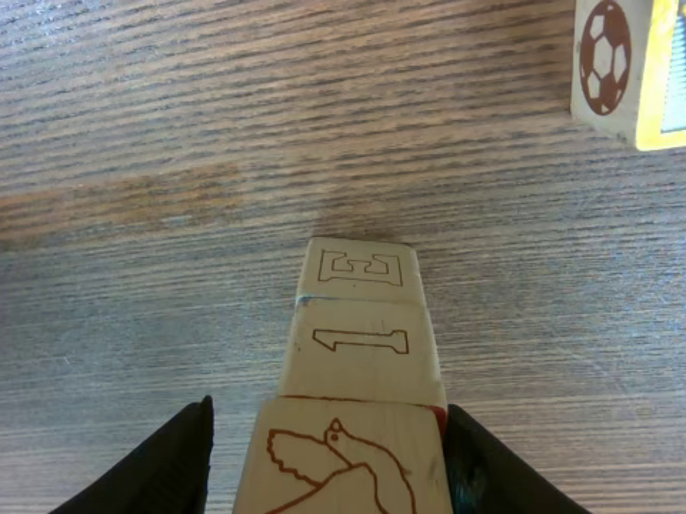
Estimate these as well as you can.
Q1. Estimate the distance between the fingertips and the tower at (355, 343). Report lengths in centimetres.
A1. 1.9 centimetres.

